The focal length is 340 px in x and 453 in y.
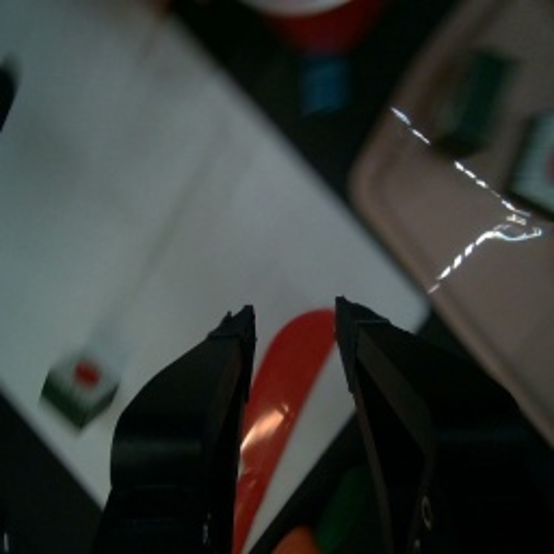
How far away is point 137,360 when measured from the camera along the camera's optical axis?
27.3 cm

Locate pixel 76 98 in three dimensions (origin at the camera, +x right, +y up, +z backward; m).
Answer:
(-0.155, 0.103, -0.257)

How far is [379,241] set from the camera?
22.8 cm

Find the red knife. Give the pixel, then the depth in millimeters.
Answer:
[286,423], 255 millimeters

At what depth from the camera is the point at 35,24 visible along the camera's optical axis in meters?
0.257

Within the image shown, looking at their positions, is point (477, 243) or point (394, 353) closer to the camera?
point (394, 353)

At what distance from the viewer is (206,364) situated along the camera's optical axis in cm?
9.6

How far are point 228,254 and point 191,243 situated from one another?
0.029 metres

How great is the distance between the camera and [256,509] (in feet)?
0.879

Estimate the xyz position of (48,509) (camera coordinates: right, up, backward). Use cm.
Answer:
(-21.1, -15.9, -30.7)

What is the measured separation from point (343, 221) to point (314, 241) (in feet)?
0.071

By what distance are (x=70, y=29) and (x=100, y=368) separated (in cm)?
19.8

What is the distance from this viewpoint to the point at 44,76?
0.260 meters

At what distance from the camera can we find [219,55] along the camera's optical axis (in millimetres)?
234

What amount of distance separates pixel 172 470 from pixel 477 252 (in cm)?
21.7

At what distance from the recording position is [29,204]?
0.901 feet

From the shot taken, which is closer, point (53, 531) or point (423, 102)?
point (423, 102)

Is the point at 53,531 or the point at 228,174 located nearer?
the point at 228,174
